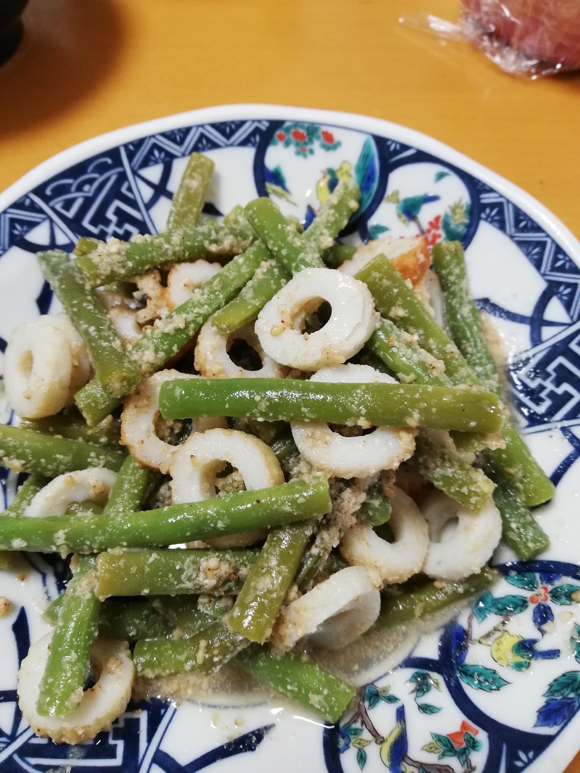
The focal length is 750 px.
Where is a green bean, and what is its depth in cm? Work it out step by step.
Position in the image: (333, 403)
Opposite edges: (159, 396), (500, 412)
Apparent span = sqrt((500 - 159)^2 + (412 - 396)^2) = 341 px
Actual span: about 6.4 cm
Distance from the camera = focal length * actual span / apparent span = 750 * 6.4 / 341 = 14.1 cm
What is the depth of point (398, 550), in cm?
15.0
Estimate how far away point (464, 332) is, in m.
0.173
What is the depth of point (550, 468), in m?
0.159
